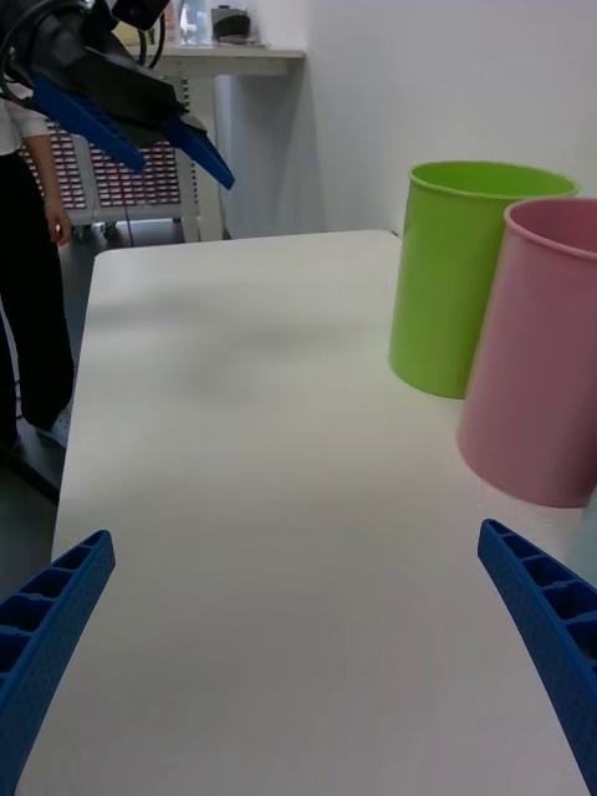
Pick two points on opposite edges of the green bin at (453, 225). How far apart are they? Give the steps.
Real size ≈ 25.8 cm
Edges: (391, 366), (504, 163)
Apparent size = √((504 - 391)² + (366 - 163)²) = 232 px
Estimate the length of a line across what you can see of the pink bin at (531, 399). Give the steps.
Real size ≈ 25.6 cm
Edges: (527, 202), (527, 500)
Apparent size = 500 - 202 = 298 px
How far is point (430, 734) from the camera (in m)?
0.285
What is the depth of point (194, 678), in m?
0.309
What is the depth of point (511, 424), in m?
0.406
